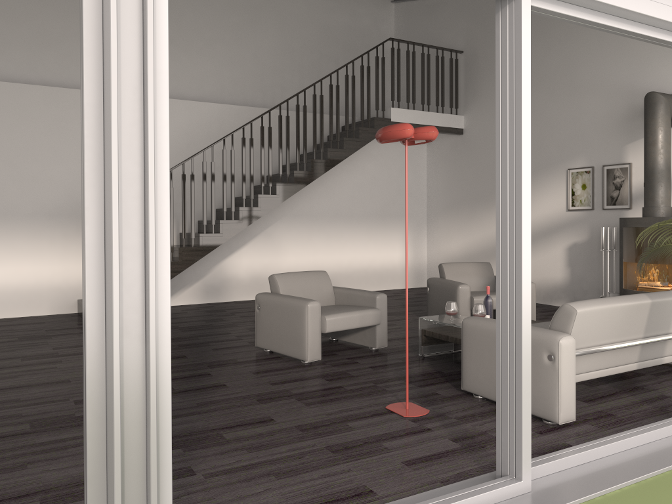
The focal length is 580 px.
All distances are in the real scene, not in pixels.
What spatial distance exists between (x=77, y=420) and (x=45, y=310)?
468 cm

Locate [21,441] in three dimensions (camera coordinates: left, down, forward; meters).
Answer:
(1.72, 1.16, 3.18)

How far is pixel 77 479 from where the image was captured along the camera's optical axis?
107 inches

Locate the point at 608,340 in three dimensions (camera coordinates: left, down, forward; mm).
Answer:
(-1704, 698, 3643)

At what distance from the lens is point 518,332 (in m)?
2.51

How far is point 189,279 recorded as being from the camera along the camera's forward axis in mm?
8568

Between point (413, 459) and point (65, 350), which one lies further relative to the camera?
point (65, 350)

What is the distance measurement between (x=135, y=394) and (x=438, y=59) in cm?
886

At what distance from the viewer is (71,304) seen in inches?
306

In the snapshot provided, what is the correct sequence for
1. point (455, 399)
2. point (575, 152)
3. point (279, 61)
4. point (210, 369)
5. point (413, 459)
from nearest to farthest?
point (413, 459) → point (455, 399) → point (210, 369) → point (575, 152) → point (279, 61)

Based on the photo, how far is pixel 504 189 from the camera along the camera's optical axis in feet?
8.41

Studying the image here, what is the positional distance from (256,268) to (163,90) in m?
7.46

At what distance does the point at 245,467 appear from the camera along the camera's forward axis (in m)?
2.84

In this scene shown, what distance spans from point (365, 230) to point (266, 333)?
500 centimetres

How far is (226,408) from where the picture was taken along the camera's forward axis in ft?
12.3

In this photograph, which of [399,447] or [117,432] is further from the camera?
[399,447]

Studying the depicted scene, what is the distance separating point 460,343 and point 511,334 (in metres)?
2.23

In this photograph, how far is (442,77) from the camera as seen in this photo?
31.7ft

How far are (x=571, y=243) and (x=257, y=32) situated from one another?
20.5 feet

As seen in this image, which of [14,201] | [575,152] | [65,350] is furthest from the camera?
[575,152]

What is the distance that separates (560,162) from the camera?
817 cm

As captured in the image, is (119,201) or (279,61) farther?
(279,61)

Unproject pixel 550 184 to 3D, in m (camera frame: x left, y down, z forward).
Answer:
(-3.07, -0.64, 8.32)
